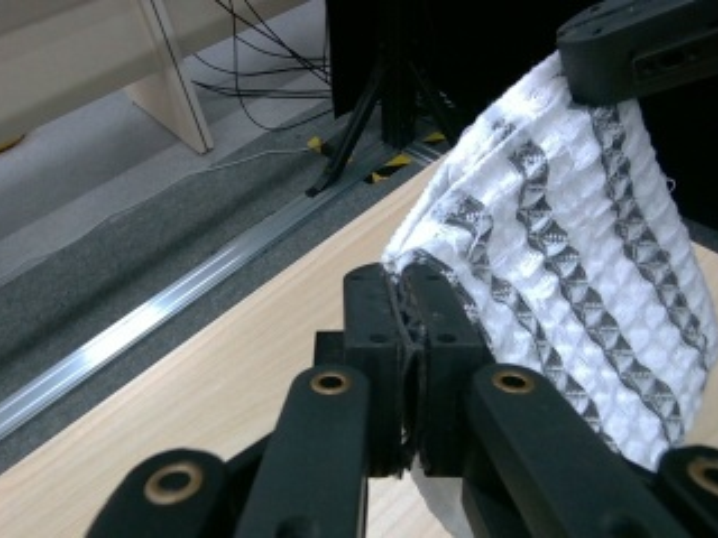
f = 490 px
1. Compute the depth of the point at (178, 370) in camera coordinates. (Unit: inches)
16.7
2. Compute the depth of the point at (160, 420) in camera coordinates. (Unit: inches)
15.6
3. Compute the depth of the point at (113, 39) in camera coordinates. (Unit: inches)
49.7
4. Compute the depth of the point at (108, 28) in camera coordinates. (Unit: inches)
48.9
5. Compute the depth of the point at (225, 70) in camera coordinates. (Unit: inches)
74.9
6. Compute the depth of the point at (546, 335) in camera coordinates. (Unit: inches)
6.6
